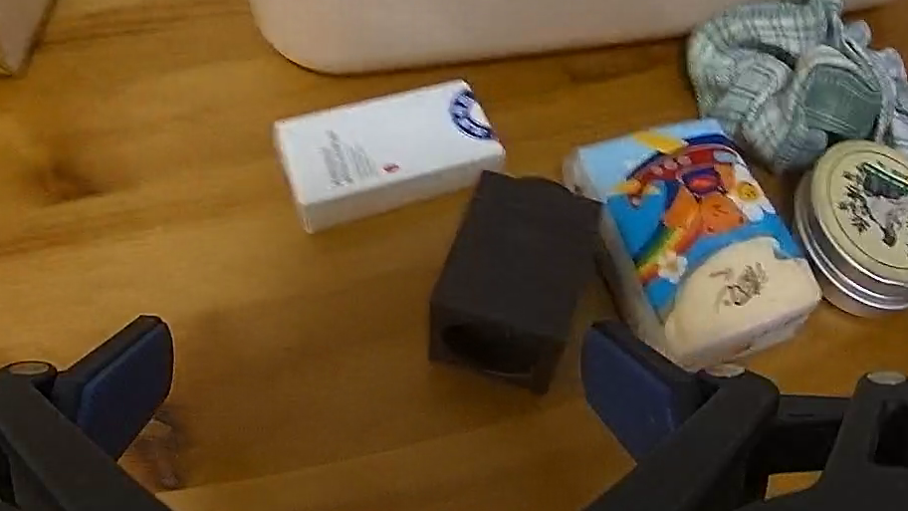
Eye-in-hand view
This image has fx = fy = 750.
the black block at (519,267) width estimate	31 mm
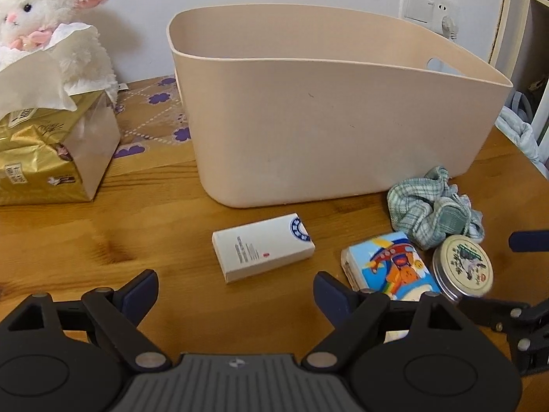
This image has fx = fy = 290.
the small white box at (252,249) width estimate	32 mm
